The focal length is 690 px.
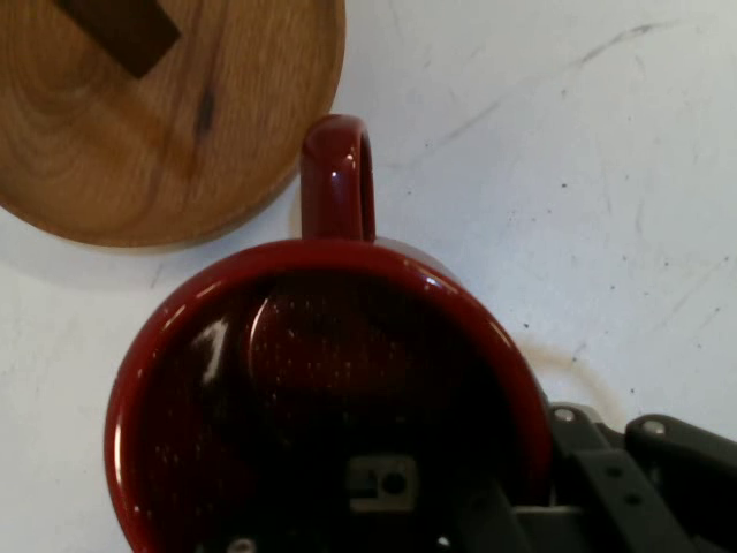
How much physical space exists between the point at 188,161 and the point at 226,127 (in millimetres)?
19

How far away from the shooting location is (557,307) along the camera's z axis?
248mm

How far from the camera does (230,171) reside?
0.251m

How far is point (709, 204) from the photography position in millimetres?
249

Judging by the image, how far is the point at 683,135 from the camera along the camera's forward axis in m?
0.251

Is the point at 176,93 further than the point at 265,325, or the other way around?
the point at 176,93

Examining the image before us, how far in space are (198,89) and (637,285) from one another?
17.2 cm

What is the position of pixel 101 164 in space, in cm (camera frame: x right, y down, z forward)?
(-9.6, -4.0, 25.2)

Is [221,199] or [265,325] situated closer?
[265,325]

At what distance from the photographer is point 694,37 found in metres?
0.255

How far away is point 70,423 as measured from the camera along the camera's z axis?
25.4cm

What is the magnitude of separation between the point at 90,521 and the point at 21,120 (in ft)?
0.479

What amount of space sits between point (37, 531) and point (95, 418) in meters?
0.045

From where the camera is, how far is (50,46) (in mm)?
257

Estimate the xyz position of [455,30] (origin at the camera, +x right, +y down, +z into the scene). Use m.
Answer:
(0.032, -0.091, 0.258)

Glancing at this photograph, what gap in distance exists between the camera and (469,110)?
10.06 inches

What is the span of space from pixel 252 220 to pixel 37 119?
85mm

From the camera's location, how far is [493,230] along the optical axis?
0.252m

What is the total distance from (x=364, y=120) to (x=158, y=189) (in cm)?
7.9

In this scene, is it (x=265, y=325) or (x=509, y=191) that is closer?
(x=265, y=325)

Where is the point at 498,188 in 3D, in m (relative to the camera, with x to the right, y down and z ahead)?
(0.047, -0.032, 0.253)
